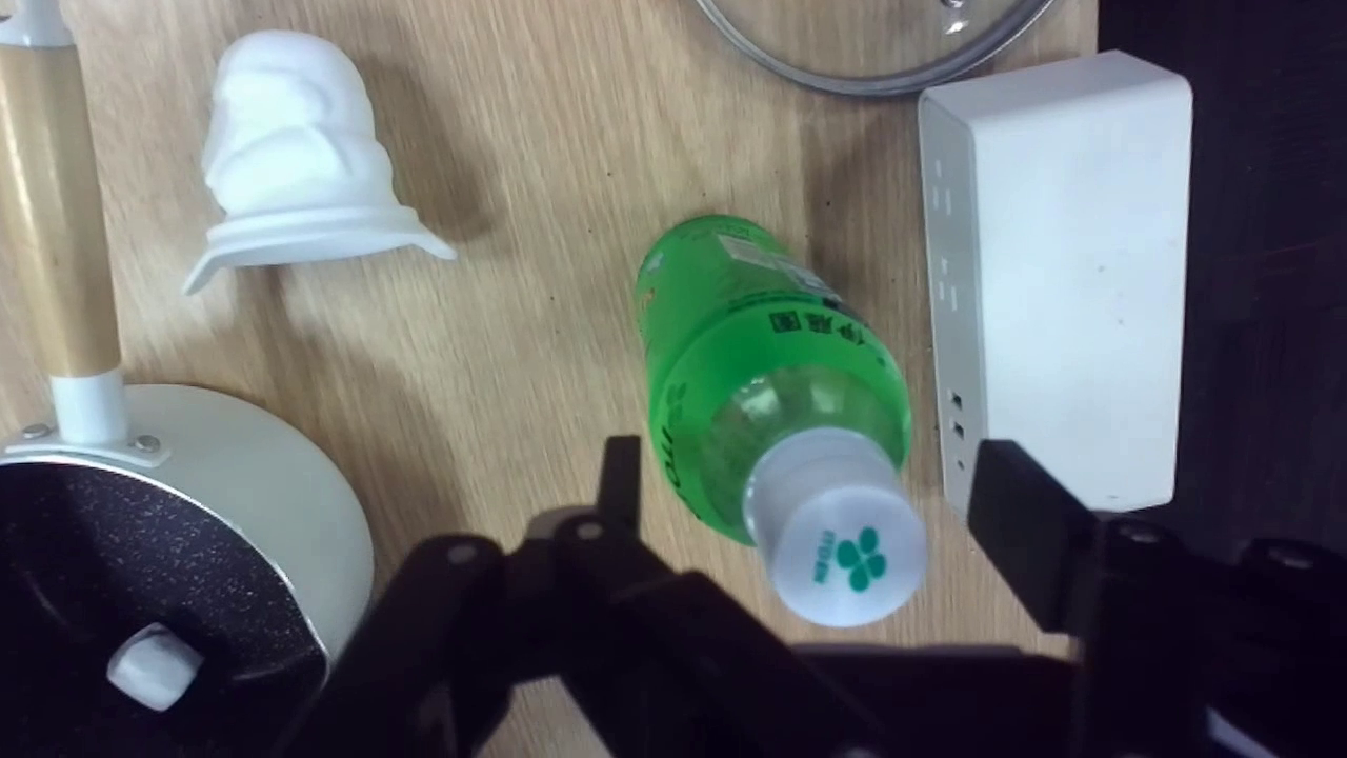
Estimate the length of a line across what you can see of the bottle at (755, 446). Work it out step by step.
True span ≈ 6.2 cm
Edge pixels: (692, 511), (870, 332)
Span in the image = √((870 − 692)² + (511 − 332)²) = 252 px
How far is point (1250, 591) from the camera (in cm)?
11.3
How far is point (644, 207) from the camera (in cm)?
33.3
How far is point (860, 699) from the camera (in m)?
0.084
